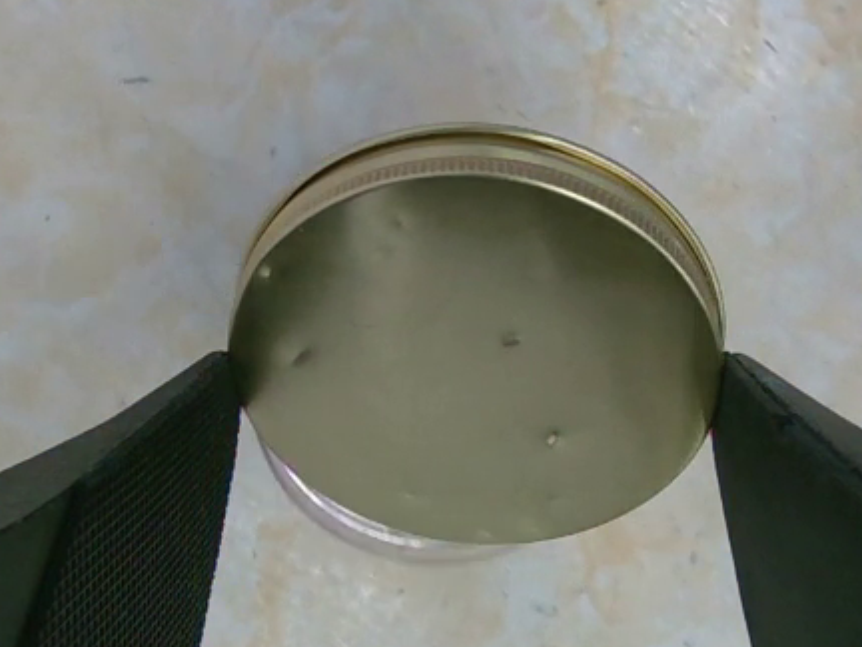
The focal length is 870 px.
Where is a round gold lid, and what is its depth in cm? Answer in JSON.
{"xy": [477, 336], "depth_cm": 13.3}
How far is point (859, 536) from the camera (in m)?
0.09
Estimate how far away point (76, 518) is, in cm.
8.4
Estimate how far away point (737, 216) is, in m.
0.24
